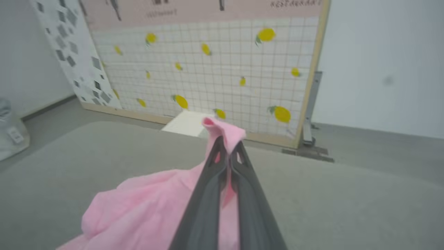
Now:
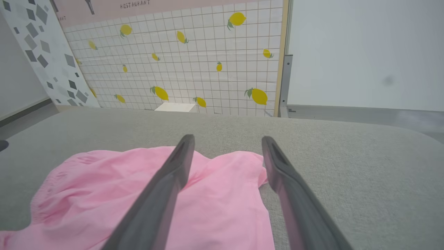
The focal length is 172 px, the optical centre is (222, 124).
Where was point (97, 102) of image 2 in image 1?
[120, 104]
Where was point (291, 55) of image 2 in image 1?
[321, 72]
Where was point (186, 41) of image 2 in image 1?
[210, 53]
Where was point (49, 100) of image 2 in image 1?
[75, 96]
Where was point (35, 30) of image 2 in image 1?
[65, 31]
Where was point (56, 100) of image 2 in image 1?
[81, 97]
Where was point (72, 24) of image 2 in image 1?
[100, 29]
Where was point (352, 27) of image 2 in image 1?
[392, 48]
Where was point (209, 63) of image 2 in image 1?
[232, 77]
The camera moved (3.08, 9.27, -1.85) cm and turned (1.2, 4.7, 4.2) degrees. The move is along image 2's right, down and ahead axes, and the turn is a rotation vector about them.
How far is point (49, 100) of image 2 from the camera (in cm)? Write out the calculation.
Match in image 1: (75, 96)
Lens distortion: too large to triangulate
Depth by eye ≈ 165.7 cm
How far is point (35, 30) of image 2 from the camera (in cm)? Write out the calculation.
Match in image 1: (65, 31)
Lens distortion: too large to triangulate
Depth by eye ≈ 102.3 cm
